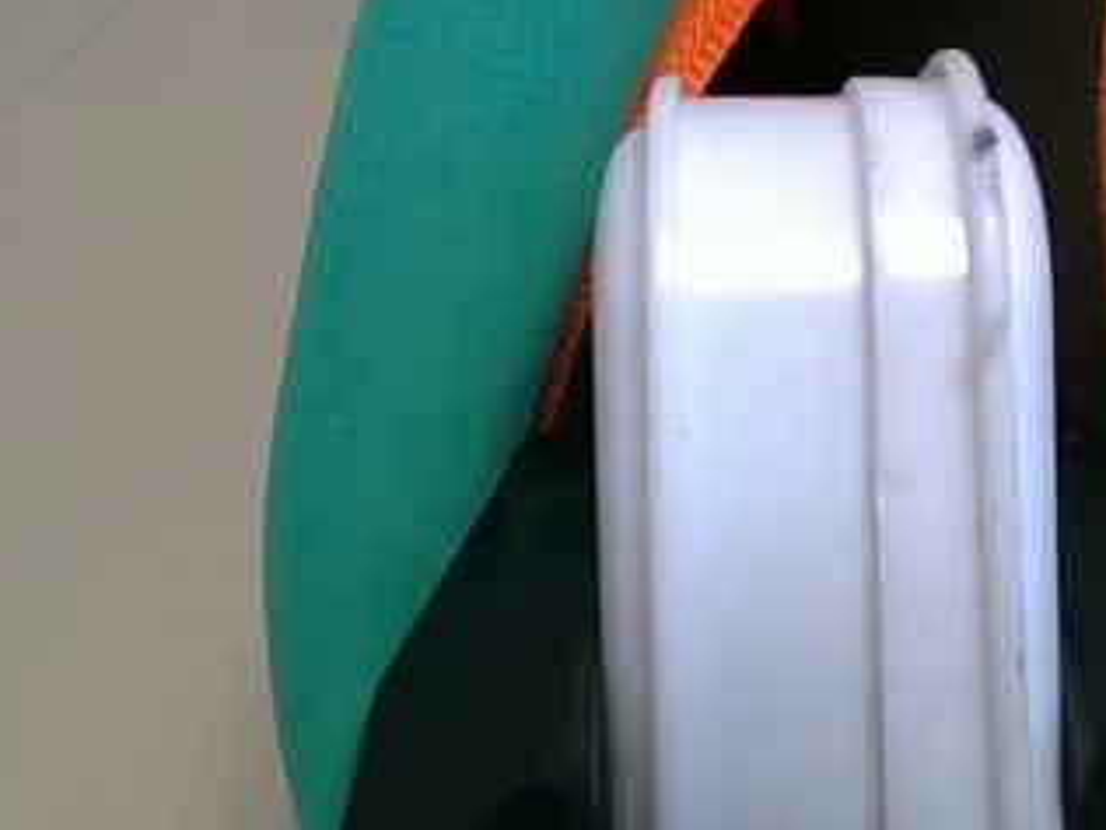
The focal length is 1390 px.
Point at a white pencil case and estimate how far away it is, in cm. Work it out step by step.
Pixel: (841, 562)
Edges: (601, 538), (1056, 526)
Span in the image = √((1056 − 601)² + (538 − 526)²) = 455 px
Actual span ≈ 2.7 cm
Depth = focal length × actual span ÷ span in the image = 1390 × 2.7 ÷ 455 = 8.2 cm
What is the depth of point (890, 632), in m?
0.08
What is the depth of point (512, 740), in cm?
8.0
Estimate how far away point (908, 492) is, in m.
0.08
